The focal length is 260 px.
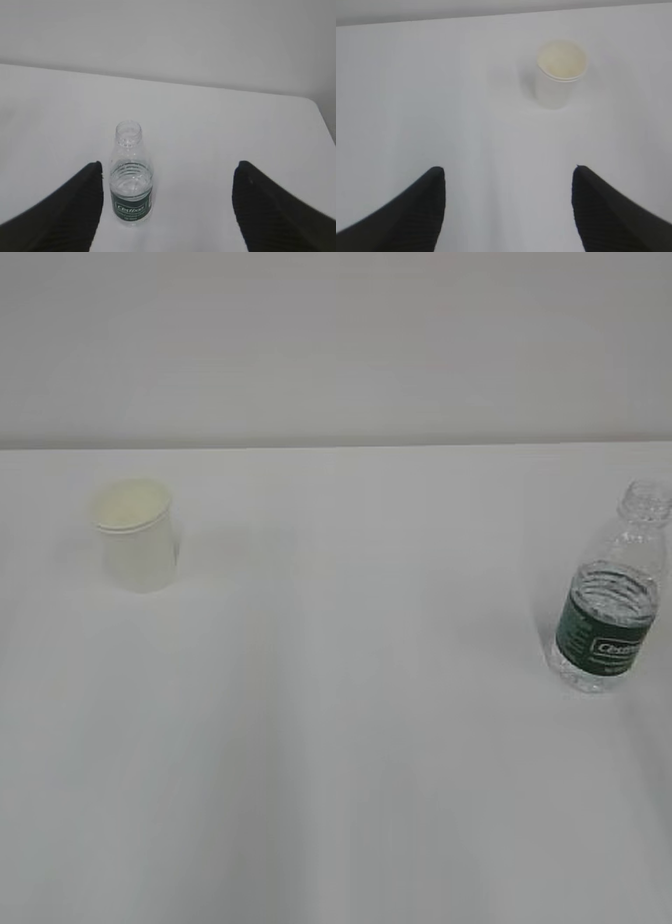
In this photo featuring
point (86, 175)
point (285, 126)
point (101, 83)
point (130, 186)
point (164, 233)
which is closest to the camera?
point (86, 175)

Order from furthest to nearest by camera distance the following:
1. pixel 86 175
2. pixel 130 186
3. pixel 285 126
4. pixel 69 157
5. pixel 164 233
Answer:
1. pixel 285 126
2. pixel 69 157
3. pixel 164 233
4. pixel 130 186
5. pixel 86 175

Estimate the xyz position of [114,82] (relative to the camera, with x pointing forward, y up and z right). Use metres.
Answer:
(0.636, 0.083, -0.136)

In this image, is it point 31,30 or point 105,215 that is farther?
point 31,30

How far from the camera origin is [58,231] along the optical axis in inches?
2.89

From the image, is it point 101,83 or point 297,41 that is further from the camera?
point 101,83

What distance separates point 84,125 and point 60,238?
18.46 inches

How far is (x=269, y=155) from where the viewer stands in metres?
0.490

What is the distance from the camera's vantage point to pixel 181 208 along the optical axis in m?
0.403

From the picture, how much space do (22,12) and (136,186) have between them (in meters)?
0.509

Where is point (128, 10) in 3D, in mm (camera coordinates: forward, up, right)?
(555, 228, -87)

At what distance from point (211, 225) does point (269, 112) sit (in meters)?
0.309

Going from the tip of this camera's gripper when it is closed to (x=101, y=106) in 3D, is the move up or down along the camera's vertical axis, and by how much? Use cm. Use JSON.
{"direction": "up", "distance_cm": 4.8}

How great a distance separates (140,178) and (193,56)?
0.381 m

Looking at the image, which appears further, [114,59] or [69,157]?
[114,59]

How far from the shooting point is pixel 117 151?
11.98 inches

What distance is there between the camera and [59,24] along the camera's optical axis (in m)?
0.598

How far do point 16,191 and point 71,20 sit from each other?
38.0 cm

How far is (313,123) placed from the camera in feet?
1.848

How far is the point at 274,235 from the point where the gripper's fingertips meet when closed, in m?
0.054

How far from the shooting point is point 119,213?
0.352 meters

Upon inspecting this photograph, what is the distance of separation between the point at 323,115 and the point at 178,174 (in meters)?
0.472

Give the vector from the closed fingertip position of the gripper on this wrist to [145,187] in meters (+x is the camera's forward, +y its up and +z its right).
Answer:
(0.202, -0.064, -0.029)

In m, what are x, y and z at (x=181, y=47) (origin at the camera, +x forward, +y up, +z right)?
(0.601, 0.161, 0.028)

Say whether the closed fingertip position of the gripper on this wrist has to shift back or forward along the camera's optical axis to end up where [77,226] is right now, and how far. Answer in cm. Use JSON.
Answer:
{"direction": "back", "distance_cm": 3.2}

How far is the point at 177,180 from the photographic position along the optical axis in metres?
0.440

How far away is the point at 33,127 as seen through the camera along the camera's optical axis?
0.510m
